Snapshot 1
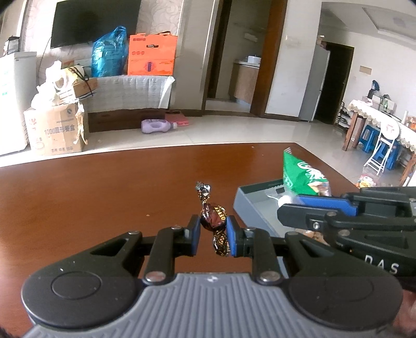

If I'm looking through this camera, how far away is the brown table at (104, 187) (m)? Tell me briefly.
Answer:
Roughly 0.30 m.
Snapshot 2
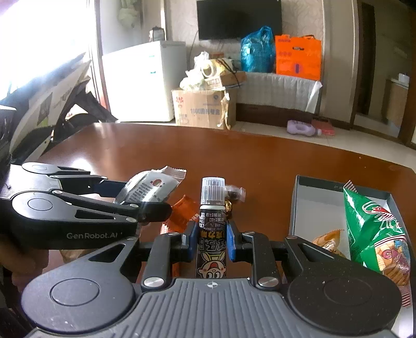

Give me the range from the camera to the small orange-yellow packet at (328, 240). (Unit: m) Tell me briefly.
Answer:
0.15 m, roughly.
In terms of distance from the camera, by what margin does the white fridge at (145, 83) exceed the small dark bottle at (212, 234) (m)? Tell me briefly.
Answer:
Just about 1.63 m.
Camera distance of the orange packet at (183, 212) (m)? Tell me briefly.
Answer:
Roughly 0.23 m.
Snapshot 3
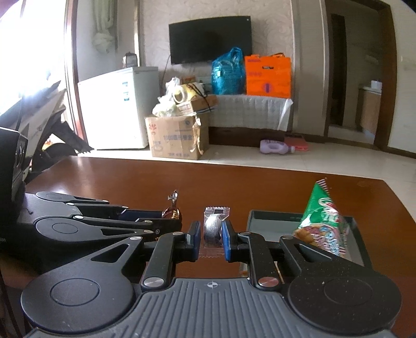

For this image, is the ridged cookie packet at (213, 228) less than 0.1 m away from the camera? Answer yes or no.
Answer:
No
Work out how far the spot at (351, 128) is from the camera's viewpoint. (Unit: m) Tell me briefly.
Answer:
Approximately 2.76 m.
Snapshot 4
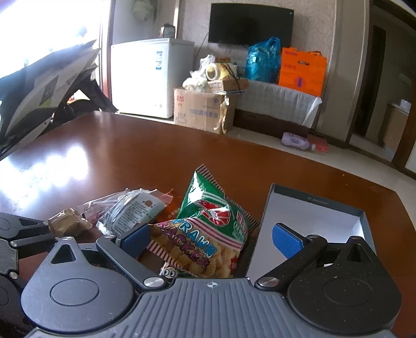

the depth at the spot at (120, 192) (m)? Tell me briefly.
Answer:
0.28 m from the camera.
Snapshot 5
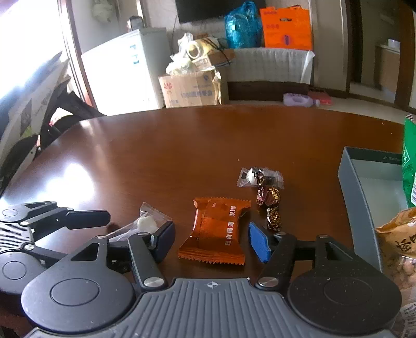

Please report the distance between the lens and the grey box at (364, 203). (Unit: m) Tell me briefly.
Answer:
Around 0.12 m.
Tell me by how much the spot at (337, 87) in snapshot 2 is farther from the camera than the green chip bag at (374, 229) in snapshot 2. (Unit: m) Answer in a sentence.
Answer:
It's 1.49 m farther away.
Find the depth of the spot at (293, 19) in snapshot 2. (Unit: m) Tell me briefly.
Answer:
Maybe 1.41 m.
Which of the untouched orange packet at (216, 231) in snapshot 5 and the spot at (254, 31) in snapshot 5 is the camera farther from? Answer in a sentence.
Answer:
I'd go with the spot at (254, 31) in snapshot 5.
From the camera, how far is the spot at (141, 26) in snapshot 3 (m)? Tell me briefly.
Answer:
1.84 m, roughly.
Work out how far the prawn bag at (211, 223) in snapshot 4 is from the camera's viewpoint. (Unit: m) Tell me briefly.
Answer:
About 0.17 m.
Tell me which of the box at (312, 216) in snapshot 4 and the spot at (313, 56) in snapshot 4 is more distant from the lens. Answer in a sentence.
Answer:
The spot at (313, 56) in snapshot 4 is further.
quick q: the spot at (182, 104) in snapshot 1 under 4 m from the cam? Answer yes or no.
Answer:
Yes
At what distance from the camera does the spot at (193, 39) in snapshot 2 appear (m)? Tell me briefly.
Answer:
Approximately 1.91 m.
